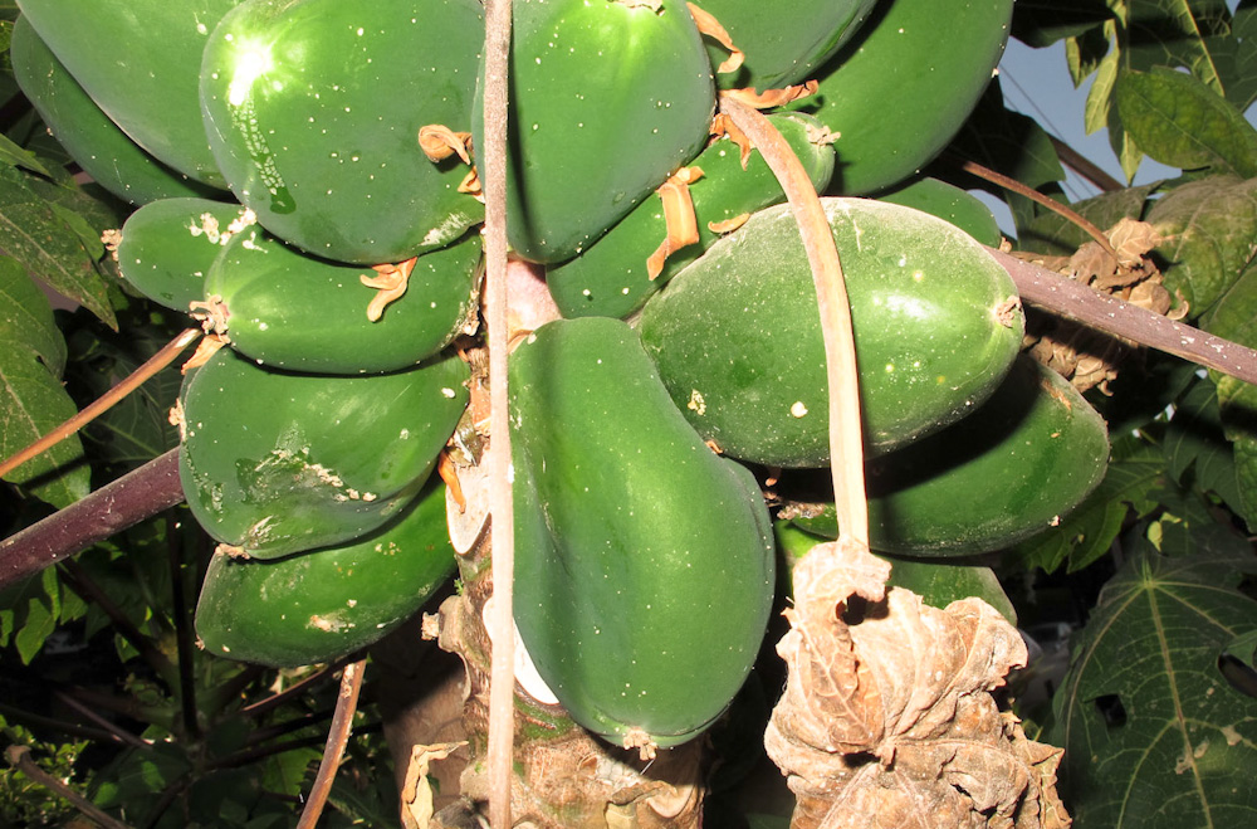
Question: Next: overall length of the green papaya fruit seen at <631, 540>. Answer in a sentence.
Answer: At full length, the green papaya fruit seen at <631, 540> measures close to 8.0 in.

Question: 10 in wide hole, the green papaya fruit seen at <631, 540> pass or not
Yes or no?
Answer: Yes

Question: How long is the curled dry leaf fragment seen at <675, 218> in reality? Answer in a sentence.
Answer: The longest visible dimension of the curled dry leaf fragment seen at <675, 218> is 2.2 in.

